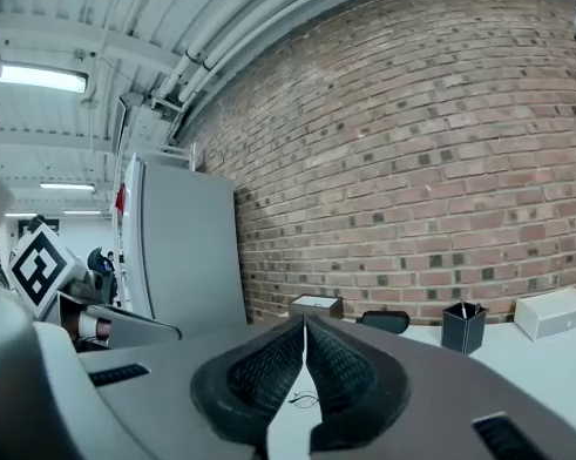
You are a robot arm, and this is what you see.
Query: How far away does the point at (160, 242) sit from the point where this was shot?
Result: 68.5cm
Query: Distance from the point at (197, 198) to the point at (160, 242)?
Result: 27.9cm
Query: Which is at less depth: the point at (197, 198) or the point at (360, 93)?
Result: The point at (360, 93)
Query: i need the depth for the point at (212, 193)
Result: 91.3cm
